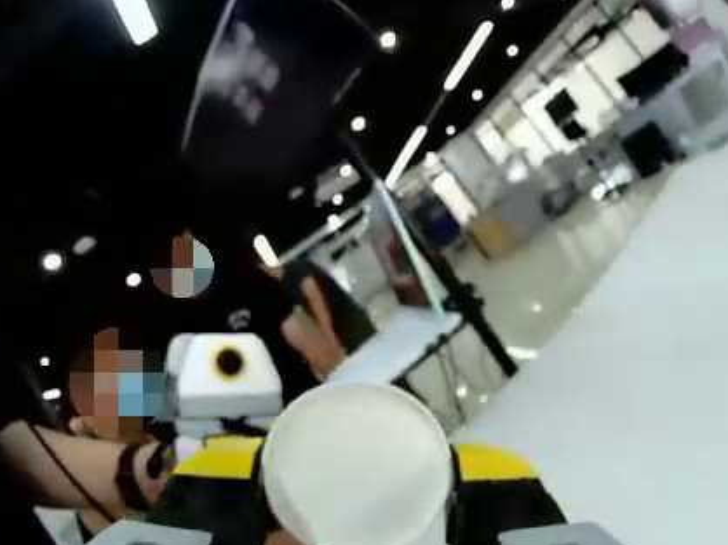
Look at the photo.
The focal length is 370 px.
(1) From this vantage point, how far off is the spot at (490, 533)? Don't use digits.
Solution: six centimetres
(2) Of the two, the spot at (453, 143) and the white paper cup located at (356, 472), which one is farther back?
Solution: the spot at (453, 143)
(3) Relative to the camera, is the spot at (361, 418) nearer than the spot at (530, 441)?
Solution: yes
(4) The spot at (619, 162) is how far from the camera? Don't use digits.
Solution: four hundred two centimetres
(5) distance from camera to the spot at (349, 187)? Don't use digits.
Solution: five hundred thirty-five centimetres
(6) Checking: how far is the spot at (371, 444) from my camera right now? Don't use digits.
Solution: nine centimetres
